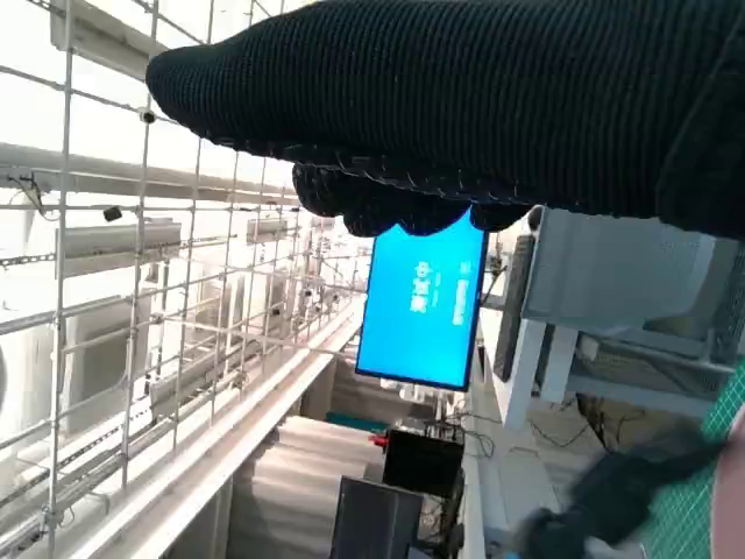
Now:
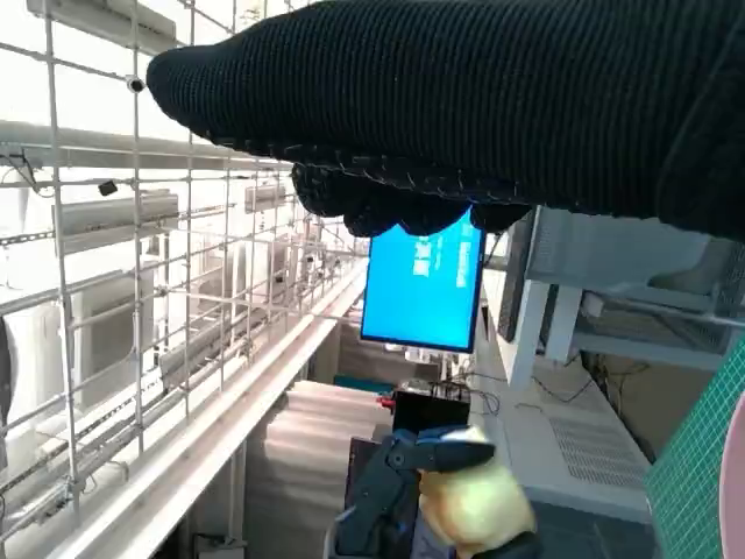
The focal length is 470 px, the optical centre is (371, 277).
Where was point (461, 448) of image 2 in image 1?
moved
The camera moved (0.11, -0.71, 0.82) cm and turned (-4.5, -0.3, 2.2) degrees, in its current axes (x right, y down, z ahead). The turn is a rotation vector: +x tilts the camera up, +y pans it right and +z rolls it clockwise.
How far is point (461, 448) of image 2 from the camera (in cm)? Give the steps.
Same point in image 1: it moved, so can't triangulate
Estimated depth ≈ 26.9 cm
